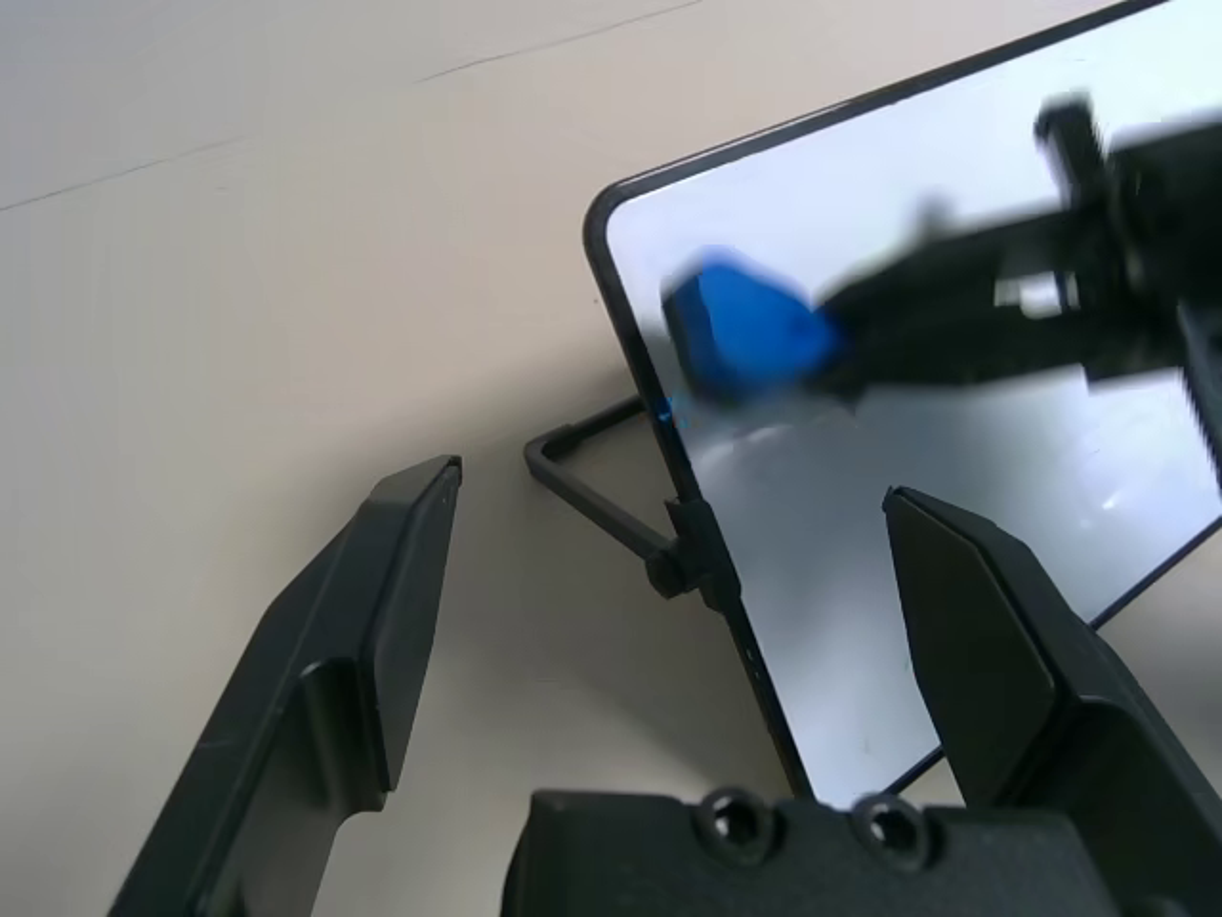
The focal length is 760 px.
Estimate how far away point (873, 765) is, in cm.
25.1
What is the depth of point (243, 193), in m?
0.37
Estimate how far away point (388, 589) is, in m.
0.09
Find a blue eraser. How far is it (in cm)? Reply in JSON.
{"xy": [749, 339], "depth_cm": 19.0}
